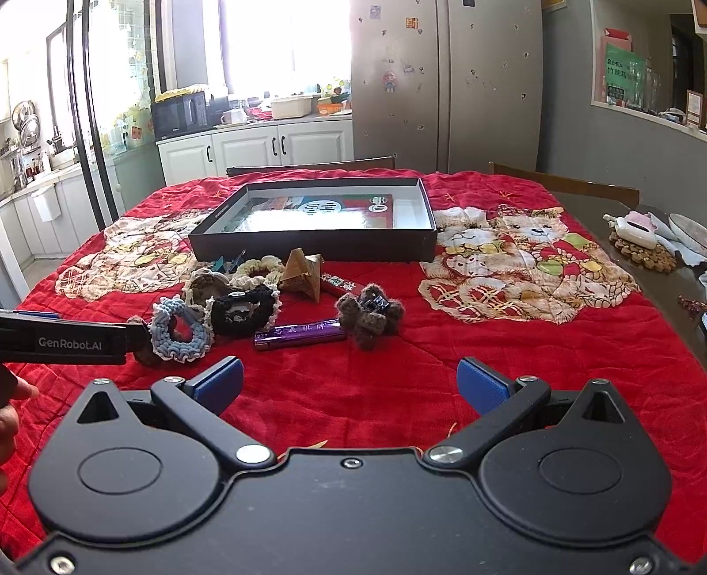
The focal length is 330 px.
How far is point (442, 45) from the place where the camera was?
1.134 metres

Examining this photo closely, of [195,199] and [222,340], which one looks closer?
[222,340]

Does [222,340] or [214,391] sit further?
[222,340]

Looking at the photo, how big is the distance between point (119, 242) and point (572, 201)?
929mm

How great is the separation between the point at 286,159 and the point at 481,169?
1.110m

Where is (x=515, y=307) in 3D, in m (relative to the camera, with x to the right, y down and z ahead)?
(0.164, 0.028, 0.301)

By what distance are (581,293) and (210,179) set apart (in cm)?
76.7

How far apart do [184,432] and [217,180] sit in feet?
2.510

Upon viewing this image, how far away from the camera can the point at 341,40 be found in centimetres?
179.4

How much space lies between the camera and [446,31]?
3.587ft

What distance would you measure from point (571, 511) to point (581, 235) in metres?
0.511

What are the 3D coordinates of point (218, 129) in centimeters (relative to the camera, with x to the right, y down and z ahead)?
(-82.4, -92.4, 177.3)

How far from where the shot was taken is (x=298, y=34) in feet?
5.899

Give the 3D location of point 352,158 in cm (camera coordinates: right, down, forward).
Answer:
(0.7, -69.0, 180.9)

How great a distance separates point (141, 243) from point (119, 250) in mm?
43

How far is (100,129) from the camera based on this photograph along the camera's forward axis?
1.460 m

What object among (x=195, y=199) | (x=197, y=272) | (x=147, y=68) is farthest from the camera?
(x=147, y=68)

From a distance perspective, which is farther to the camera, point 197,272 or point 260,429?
point 197,272

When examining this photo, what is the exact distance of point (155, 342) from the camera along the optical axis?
0.246 meters

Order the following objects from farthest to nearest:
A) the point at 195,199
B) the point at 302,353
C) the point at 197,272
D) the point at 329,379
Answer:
the point at 195,199, the point at 197,272, the point at 302,353, the point at 329,379

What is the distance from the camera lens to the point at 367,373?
0.250m

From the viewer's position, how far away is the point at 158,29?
5.190ft

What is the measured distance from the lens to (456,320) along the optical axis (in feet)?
0.968
